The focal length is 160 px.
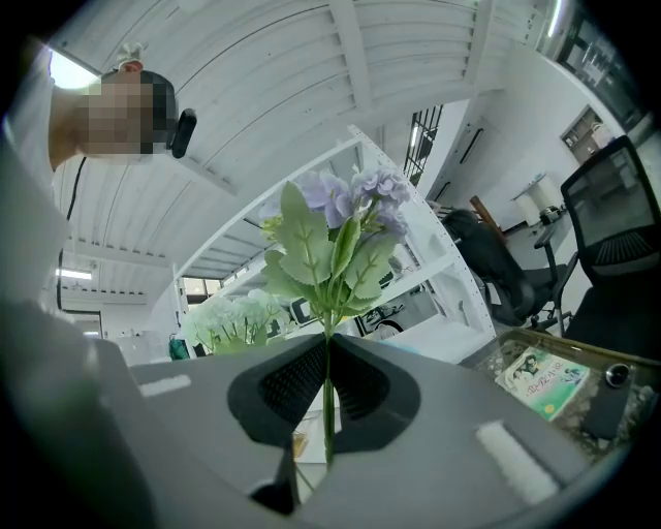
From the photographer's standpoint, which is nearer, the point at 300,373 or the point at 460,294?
the point at 300,373

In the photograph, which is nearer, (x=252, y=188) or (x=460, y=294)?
(x=460, y=294)

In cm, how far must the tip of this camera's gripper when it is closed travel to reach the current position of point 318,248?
6.0

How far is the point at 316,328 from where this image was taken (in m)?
0.711

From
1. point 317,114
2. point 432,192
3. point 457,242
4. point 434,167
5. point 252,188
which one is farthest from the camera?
point 432,192

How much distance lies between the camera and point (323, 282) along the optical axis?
111 millimetres

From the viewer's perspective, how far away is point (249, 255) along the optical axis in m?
1.536

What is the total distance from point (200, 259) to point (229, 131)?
129.7 cm

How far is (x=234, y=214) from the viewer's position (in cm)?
206.1

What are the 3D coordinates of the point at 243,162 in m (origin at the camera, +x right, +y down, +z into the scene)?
(-1.033, -1.130, 1.544)

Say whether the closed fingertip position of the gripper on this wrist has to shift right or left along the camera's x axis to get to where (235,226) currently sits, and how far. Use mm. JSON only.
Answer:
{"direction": "left", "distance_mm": 692}

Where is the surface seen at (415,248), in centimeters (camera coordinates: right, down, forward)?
(66.6, -7.5, 113.1)

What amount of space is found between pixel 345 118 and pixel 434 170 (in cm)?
308.7

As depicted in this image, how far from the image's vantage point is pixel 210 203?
5.637ft

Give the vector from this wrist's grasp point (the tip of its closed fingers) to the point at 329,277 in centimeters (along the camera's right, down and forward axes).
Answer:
(0.7, -3.9, 0.3)

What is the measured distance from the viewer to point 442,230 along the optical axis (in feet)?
2.047

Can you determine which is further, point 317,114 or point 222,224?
point 222,224

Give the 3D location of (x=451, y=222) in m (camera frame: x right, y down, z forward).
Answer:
(0.752, -0.220, 0.815)

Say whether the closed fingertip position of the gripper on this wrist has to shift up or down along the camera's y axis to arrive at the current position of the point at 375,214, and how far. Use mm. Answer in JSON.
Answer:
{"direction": "up", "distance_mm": 86}

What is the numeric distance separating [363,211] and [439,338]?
99.5 cm

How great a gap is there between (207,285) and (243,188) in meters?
4.541

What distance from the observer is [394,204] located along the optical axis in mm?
111

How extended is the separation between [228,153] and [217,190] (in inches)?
17.78

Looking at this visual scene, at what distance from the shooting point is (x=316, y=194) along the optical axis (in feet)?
0.374

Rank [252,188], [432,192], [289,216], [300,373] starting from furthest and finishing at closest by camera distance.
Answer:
1. [432,192]
2. [252,188]
3. [289,216]
4. [300,373]

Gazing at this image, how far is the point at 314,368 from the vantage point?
0.287 ft

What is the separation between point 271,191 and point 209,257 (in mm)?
862
